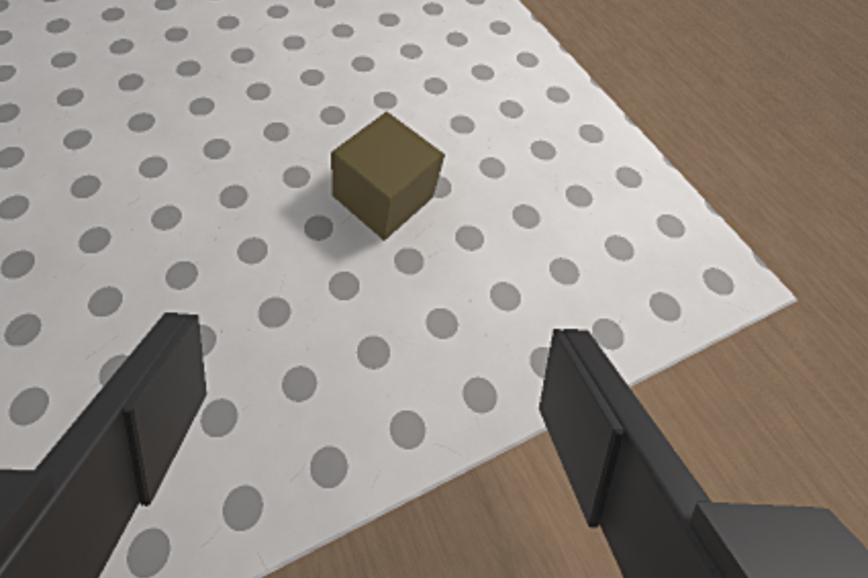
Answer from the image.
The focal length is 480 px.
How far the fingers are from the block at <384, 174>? 22.0 centimeters.
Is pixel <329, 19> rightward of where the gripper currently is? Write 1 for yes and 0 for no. 0
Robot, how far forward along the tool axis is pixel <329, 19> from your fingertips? 43.4 centimeters.
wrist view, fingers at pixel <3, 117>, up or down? Up.
